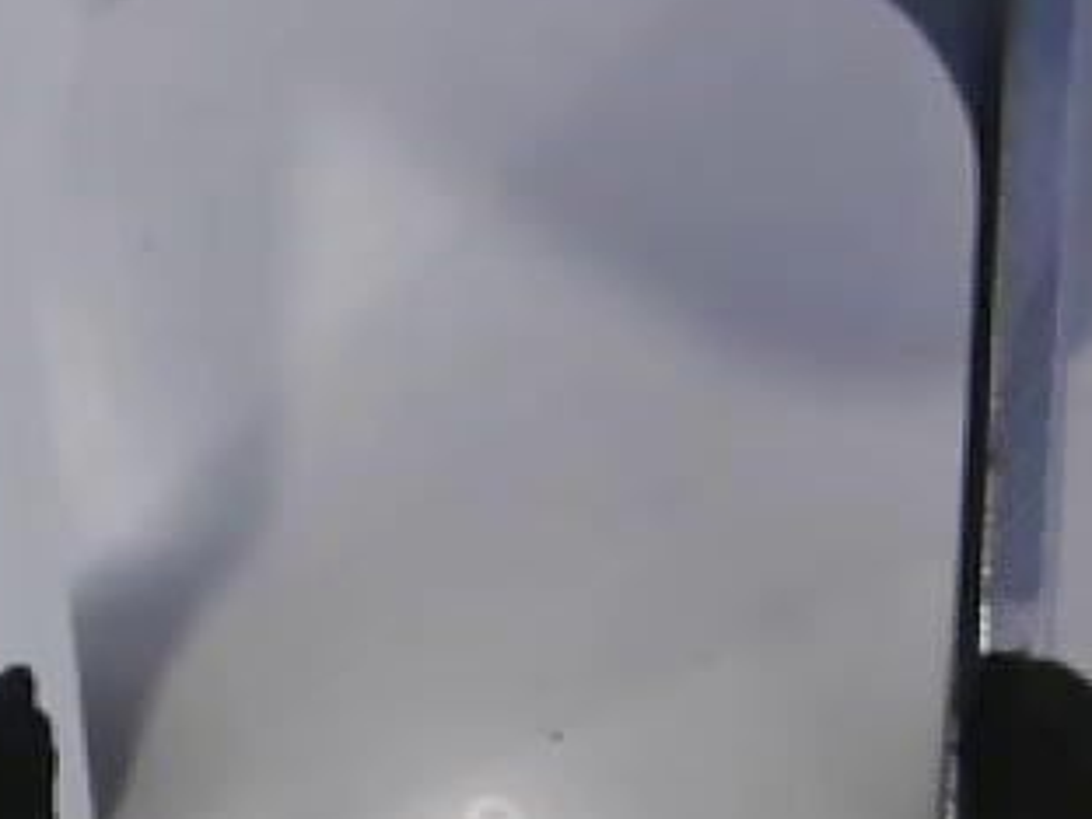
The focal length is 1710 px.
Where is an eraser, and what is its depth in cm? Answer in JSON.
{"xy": [512, 652], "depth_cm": 12.5}
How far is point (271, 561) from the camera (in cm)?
12.5
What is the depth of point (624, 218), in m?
0.114
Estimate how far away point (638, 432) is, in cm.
11.9
